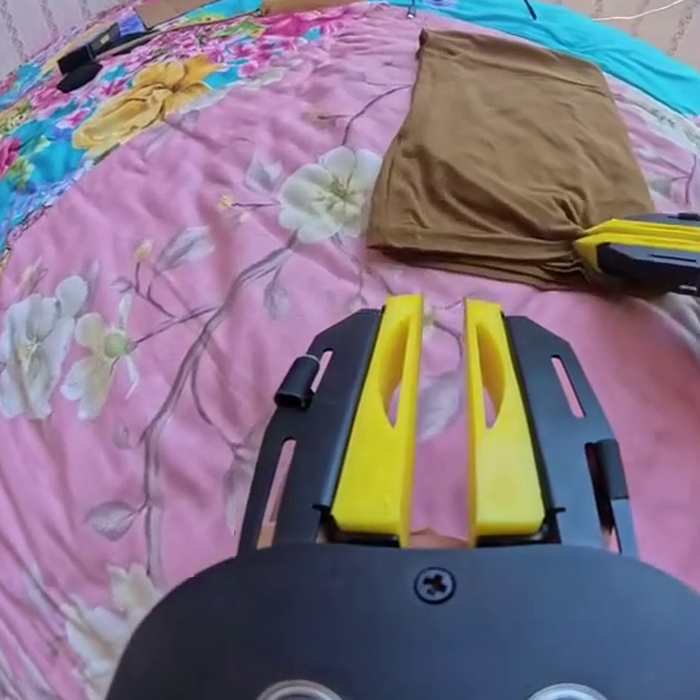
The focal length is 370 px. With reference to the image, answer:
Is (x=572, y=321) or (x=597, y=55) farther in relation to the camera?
(x=597, y=55)

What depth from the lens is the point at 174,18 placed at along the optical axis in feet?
1.650

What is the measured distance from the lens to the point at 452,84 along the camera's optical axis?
27.3 cm

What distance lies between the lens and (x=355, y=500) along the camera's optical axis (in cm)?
7.0

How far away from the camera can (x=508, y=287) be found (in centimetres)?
20.6

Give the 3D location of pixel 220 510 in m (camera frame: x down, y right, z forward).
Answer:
(0.082, -0.070, 0.181)

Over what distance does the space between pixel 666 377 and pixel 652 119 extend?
300mm

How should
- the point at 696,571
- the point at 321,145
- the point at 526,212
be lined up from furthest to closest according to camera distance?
the point at 321,145 → the point at 526,212 → the point at 696,571

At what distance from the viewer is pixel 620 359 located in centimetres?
17.4

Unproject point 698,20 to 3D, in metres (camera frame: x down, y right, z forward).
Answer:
(-0.823, 0.813, 0.373)

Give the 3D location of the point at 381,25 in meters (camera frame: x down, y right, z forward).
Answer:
(-0.424, 0.014, 0.370)

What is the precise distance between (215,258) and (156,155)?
0.569 ft

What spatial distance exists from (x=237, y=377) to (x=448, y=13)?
55.2 centimetres

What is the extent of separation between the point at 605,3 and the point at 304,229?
111.9 centimetres

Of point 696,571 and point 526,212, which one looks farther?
point 526,212

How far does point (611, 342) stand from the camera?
0.589ft

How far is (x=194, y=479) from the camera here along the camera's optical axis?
0.613 ft

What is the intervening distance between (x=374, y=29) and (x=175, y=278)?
41.0cm

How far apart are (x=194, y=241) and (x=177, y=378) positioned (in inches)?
3.76

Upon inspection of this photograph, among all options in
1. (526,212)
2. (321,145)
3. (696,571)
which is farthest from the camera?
(321,145)

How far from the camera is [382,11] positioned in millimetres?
394

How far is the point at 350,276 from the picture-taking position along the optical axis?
220mm
